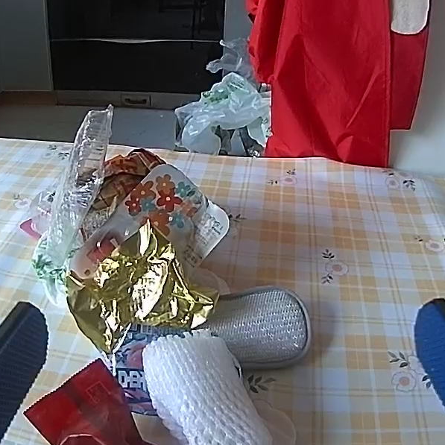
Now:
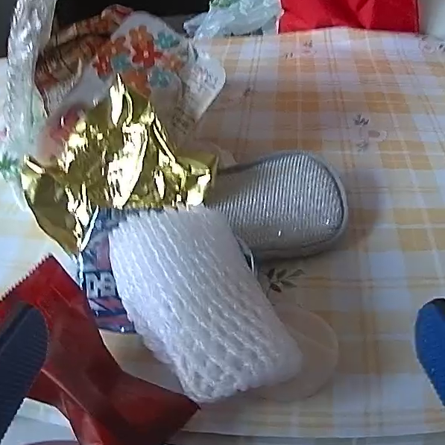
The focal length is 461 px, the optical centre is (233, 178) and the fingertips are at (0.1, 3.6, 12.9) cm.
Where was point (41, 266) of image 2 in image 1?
[90, 367]
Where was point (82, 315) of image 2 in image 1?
[119, 402]
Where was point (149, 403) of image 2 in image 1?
out of view
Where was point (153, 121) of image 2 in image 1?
[173, 258]
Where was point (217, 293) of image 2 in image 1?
[220, 397]
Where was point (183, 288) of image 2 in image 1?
[198, 393]
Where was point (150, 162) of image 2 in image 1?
[167, 289]
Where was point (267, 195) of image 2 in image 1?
[252, 321]
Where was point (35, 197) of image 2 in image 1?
[75, 305]
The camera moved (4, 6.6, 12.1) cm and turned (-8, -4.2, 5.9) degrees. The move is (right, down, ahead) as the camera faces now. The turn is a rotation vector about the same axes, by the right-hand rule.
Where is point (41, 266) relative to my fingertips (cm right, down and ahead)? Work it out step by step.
In image 1: (90, 367)
Lens distortion: large, but it has little effect on this depth
Without the rotation = (90, 367) rotated by (8, 4.2, -5.9) degrees = (148, 304)
Disparity in x = 148 - 41 = 107 px
Pixels from centre = 148 - 233 = -85 px
Depth = (focal length * move right - pixels from centre * move ahead) / disparity = (461 * 4 - (-85) * 12.1) / 107 = (1844 - (-1028.5)) / 107 = 2872.5 / 107 = 26.8 cm
Right of the camera ≈ -12.1 cm
Down from the camera ≈ 5.5 cm
From the fingertips = (right, down, depth) - fingertips = (-12.1, 5.5, 26.8) - (0.1, 3.6, 12.9) = (-12.2, 1.9, 13.9) cm
Is that point where the fingertips would close? no
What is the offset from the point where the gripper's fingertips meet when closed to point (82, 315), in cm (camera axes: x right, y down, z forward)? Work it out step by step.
In image 1: (119, 402)
Lens distortion: large, but it has little effect on this depth
Without the rotation = (119, 402) rotated by (8, 4.2, -5.9) degrees = (178, 333)
Disparity in x = 178 - 82 = 96 px
Pixels from centre = 178 - 233 = -55 px
Depth = (focal length * move right - pixels from centre * move ahead) / disparity = (461 * 4 - (-55) * 12.1) / 96 = (1844 - (-665.5)) / 96 = 2509.5 / 96 = 26.1 cm
Right of the camera ≈ -9.2 cm
Down from the camera ≈ 8.3 cm
From the fingertips = (right, down, depth) - fingertips = (-9.2, 8.3, 26.1) - (0.1, 3.6, 12.9) = (-9.3, 4.7, 13.2) cm
Is that point where the fingertips would close? no
